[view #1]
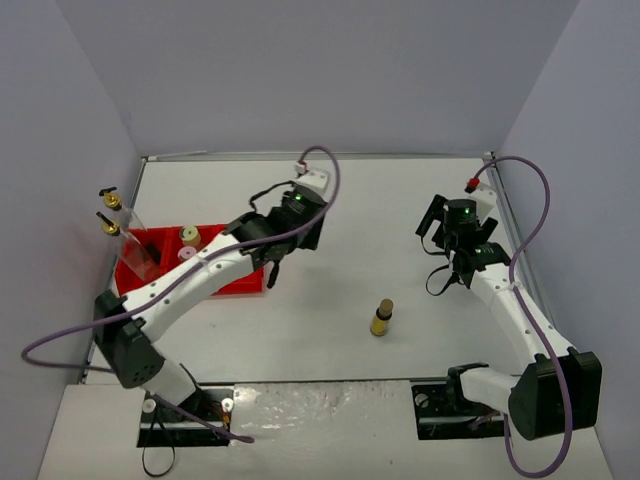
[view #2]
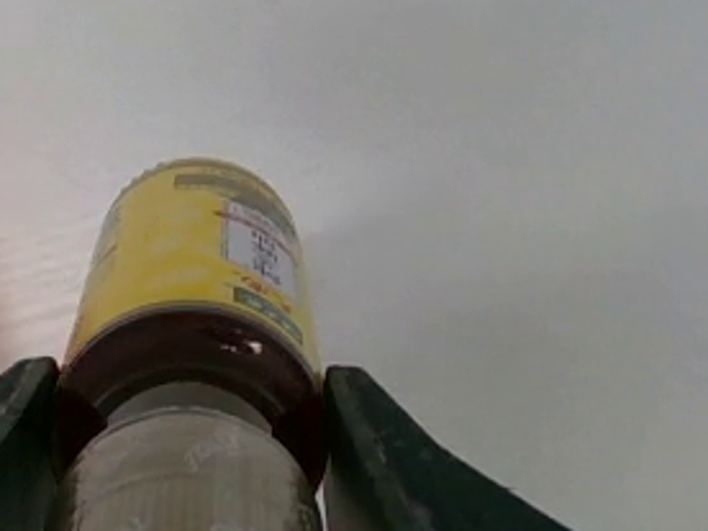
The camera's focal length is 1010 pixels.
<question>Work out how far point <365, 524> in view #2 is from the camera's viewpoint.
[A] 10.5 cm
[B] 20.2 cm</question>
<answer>A</answer>
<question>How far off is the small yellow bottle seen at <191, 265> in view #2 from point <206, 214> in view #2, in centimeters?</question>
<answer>2.2 cm.</answer>
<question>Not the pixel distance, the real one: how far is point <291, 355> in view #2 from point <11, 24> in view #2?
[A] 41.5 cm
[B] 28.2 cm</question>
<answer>B</answer>
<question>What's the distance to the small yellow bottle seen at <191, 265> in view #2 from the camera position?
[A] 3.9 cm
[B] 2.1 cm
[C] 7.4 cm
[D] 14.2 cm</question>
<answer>D</answer>
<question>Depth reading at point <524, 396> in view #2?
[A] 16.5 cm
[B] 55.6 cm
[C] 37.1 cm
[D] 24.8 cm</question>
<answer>C</answer>
